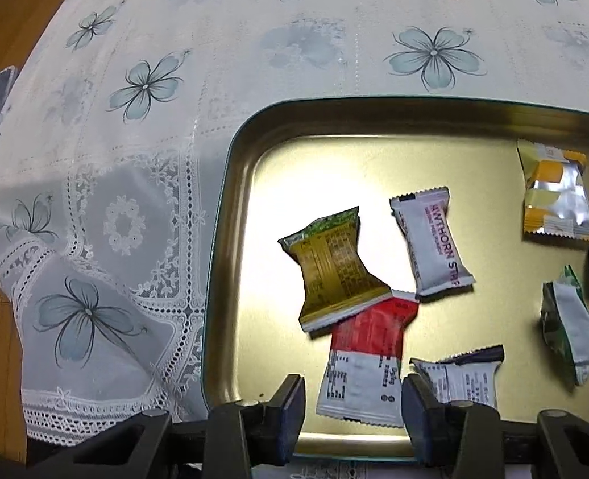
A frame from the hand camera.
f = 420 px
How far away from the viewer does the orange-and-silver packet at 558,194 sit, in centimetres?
It's 22.5 cm away.
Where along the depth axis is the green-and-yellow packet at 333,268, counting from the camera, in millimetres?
225 mm from the camera.
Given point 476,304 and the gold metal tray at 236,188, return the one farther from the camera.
The gold metal tray at 236,188 is deeper.
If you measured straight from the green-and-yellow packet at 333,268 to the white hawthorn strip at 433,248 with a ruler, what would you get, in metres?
It comes to 0.059 m.
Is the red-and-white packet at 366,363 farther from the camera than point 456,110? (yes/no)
no
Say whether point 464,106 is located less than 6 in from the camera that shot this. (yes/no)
no
